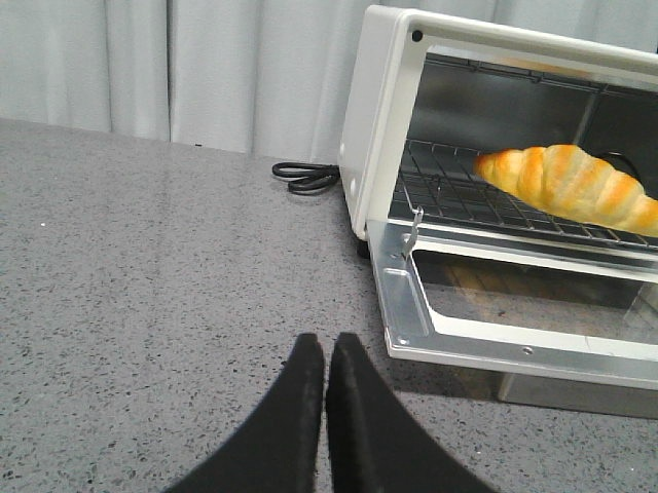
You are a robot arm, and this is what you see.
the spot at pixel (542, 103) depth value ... 59.1cm
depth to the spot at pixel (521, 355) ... 29.1cm
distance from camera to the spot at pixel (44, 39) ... 60.0cm
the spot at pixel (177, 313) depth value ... 33.1cm
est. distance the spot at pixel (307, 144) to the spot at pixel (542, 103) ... 28.9cm
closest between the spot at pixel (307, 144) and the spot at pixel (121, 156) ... The spot at pixel (121, 156)
